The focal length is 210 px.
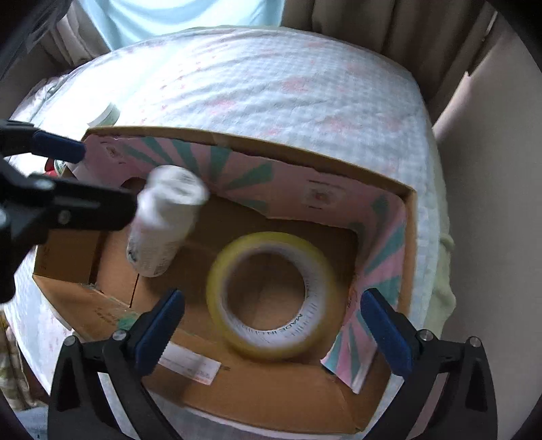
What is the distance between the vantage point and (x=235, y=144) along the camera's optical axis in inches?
4.95

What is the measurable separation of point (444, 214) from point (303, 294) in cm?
25.0

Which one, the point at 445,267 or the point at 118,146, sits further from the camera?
the point at 445,267

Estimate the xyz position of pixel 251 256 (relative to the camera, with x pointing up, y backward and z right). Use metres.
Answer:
(-0.024, -0.198, -0.020)

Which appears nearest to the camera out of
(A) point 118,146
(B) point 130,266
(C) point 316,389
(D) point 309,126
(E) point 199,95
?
(C) point 316,389

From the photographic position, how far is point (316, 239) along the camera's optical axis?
0.651 ft

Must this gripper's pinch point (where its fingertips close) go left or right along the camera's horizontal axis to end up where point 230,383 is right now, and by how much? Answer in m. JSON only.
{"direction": "left", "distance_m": 0.029}

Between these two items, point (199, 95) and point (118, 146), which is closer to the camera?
point (118, 146)

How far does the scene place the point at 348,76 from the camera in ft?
0.939

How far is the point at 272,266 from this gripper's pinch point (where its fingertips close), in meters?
0.066

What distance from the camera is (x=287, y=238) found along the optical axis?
0.559 ft

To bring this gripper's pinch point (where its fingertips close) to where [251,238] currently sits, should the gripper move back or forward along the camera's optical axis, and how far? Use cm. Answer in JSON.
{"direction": "forward", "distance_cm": 4.0}

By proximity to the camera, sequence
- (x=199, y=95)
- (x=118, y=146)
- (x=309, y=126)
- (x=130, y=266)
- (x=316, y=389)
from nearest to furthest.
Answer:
(x=316, y=389), (x=118, y=146), (x=130, y=266), (x=309, y=126), (x=199, y=95)

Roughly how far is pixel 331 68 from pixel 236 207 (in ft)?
1.084

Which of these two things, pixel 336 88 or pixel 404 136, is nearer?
pixel 404 136

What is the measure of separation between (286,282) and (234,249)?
6.0 centimetres

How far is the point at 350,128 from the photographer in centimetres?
24.7

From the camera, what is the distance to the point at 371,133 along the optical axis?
0.246m

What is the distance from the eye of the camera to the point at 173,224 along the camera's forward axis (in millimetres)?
138

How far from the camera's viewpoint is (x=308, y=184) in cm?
14.1

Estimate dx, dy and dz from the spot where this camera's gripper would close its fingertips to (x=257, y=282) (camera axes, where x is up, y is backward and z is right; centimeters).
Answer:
(-1.2, -6.3, -1.5)

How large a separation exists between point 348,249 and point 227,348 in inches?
5.79

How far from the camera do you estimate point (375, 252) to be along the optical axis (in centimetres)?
14.9

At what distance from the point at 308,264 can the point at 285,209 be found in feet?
0.174

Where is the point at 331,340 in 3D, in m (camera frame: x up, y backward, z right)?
(-0.103, -0.171, 0.056)

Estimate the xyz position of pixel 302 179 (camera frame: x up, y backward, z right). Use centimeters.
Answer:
(3.5, -13.8, 2.1)

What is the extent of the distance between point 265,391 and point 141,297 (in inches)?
6.40
